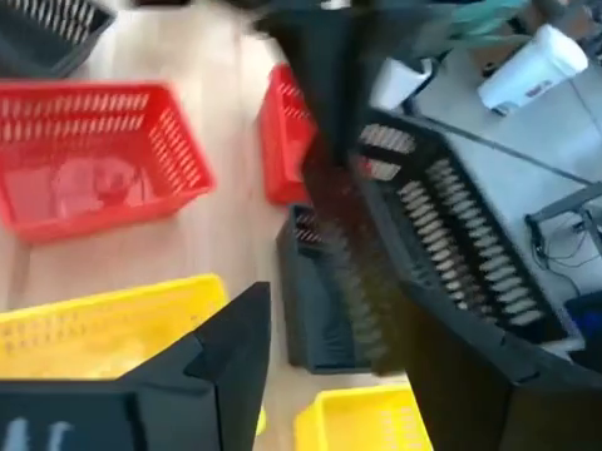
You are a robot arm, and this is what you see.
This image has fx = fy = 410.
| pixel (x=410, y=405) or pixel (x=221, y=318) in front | Pixel (x=221, y=318). |
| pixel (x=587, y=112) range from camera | 4.028 m. |
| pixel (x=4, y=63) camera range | 0.301 m. |
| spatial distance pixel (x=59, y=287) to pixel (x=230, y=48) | 0.357 m. |
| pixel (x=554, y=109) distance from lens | 3.790 m. |
